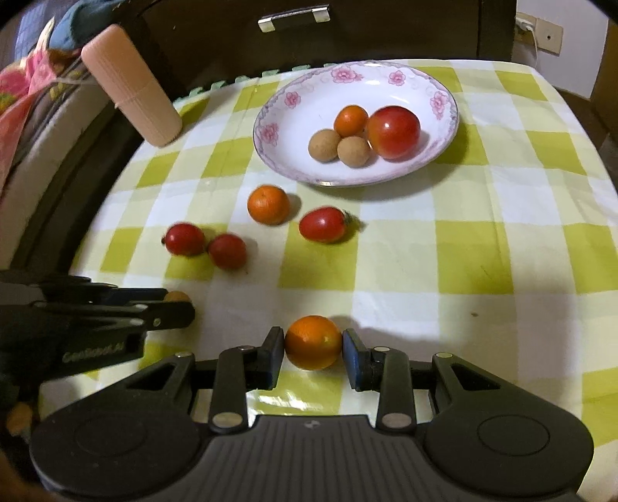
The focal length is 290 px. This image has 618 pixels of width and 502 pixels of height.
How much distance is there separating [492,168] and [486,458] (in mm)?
232

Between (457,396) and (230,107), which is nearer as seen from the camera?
(457,396)

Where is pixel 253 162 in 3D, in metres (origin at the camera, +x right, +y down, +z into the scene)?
(-0.058, -0.105, 0.267)

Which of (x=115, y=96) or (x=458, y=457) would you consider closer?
(x=458, y=457)

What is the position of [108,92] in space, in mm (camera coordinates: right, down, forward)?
(-242, -209, 230)

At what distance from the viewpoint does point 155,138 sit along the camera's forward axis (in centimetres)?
31.3

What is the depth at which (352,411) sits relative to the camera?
0.16 m

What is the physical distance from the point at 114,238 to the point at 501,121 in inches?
17.17

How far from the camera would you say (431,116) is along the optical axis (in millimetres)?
217

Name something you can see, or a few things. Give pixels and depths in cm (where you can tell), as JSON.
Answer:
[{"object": "metal handle", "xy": [293, 17]}, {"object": "big red tomato", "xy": [393, 132], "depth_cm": 18.9}, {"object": "ribbed pink cylinder", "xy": [131, 85], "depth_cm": 23.2}, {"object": "flowered white plate", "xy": [301, 112], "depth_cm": 26.6}, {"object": "small orange", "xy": [314, 341], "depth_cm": 13.2}]

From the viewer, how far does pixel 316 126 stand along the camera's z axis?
25.9 centimetres

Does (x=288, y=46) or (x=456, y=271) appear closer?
(x=456, y=271)

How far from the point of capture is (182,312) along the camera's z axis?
7.75 inches

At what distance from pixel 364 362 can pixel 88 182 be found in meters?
0.42

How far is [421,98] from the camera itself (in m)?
0.23

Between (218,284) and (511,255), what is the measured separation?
8.70 inches

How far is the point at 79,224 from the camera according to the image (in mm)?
295

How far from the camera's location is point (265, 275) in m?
0.21
